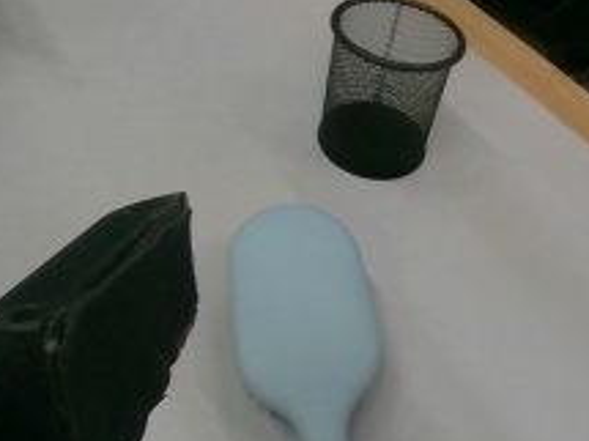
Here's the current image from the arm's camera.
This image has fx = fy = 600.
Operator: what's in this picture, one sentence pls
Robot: A light blue hairbrush and a black mesh pen cup on a white surface, with a dark gripper finger at the left.
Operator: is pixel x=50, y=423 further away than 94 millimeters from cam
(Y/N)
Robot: N
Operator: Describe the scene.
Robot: A light blue paddle hairbrush lies bristles-down on a white surface, with an empty black wire mesh cup standing behind it. A dark gripper finger with a ragged edge comes in from the left. A strip of light wood edging shows at the top right.
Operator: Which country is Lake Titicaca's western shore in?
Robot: Lake Titicaca's western shore is in Peru.
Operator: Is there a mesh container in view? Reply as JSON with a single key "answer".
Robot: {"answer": "yes"}
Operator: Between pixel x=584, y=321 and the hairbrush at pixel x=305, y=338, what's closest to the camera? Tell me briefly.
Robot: Closer: the hairbrush at pixel x=305, y=338
